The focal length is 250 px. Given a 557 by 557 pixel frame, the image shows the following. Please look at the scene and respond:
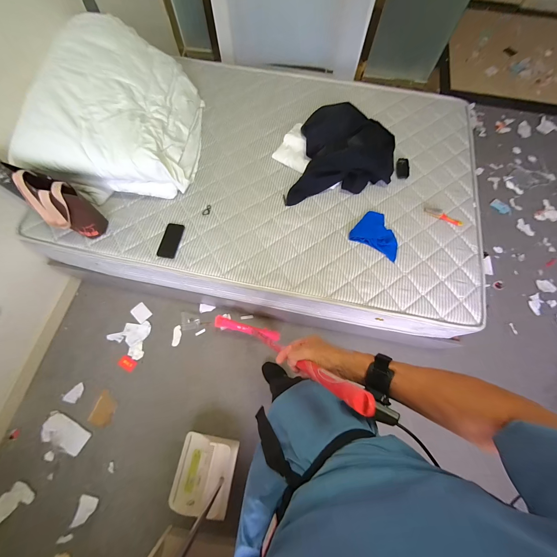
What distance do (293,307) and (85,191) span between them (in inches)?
39.96

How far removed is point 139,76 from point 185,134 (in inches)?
11.23

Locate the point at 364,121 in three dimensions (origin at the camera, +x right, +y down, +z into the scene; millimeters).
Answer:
(404, -735, 1163)

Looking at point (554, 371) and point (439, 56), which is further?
point (439, 56)

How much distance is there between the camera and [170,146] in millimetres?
1093

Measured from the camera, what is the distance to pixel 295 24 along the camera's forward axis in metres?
1.653

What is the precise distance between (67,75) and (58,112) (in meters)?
0.174

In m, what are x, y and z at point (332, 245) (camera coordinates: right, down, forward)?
(0.235, -0.141, 1.071)

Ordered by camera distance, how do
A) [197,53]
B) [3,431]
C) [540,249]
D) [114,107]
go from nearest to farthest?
1. [114,107]
2. [3,431]
3. [540,249]
4. [197,53]

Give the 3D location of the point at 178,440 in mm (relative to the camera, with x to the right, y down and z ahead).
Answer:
(-504, 815, 1248)

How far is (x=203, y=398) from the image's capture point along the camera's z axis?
4.309 ft

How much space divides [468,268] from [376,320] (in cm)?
43.1

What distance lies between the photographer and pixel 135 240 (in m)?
1.056

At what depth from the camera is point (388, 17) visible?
161.9cm

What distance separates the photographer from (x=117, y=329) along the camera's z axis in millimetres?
1330

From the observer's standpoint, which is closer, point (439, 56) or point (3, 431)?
point (3, 431)

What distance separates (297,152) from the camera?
1199 mm

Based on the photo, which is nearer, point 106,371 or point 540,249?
point 106,371

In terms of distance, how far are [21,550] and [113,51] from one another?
2.100 meters

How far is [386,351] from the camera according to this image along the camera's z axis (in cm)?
128.1

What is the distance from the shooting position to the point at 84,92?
98.0cm

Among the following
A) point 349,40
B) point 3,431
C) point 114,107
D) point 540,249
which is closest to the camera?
point 114,107

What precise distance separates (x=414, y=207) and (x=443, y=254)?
0.248 metres
